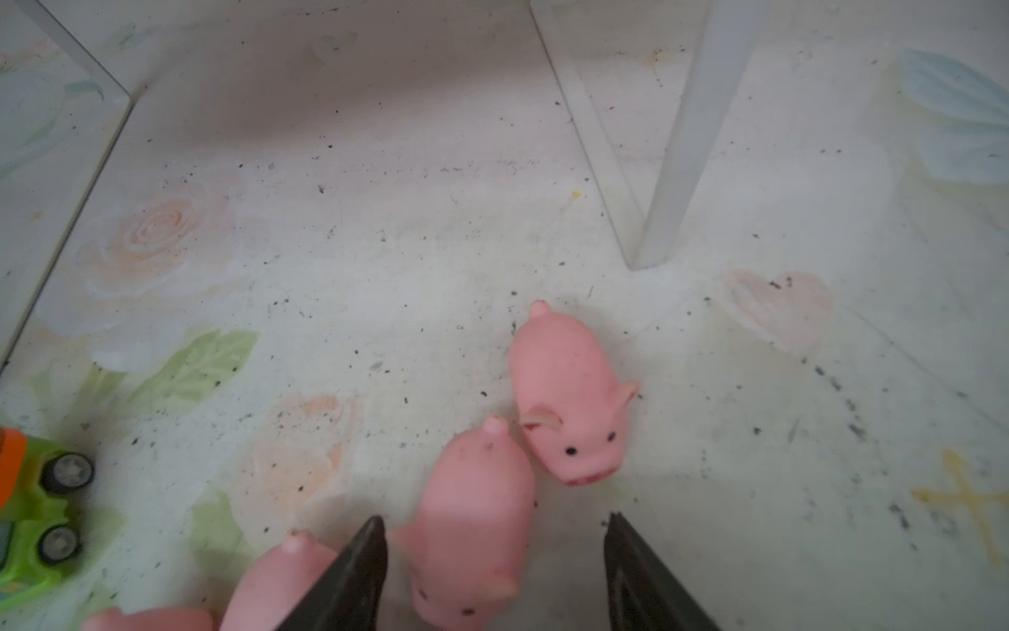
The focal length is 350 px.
How wide is the small pink plastic pig at pixel x=573, y=397 where the fingers would close on it? I need it in cm.
3.1
What's the depth to the small pink plastic pig at pixel x=573, y=397? I need it in cm.
9.6
